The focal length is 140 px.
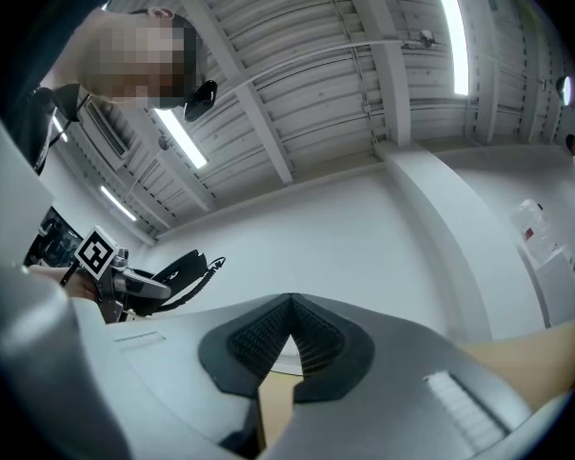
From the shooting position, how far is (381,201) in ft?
4.17

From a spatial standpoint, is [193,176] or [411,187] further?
[193,176]

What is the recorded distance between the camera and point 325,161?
1881mm

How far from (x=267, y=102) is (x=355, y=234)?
178.1 centimetres

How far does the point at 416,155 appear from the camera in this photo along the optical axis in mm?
1093

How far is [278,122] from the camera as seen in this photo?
5.032 feet

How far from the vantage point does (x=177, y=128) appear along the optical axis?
112.3cm

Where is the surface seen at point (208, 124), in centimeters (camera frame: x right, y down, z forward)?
(-107.7, -140.9, 154.1)

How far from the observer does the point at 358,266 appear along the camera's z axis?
41.27 inches

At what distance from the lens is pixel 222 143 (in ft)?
5.78

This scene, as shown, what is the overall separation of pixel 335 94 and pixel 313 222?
4.958 feet

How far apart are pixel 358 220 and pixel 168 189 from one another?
3.47 m

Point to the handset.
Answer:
[180,274]

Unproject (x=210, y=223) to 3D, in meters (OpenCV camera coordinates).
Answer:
(-1.380, -0.113, 2.434)

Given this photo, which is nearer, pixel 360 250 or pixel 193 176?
pixel 360 250

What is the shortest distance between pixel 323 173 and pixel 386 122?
1083 mm

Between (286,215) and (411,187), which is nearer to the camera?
(411,187)

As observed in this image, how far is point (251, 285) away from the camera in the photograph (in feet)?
4.53
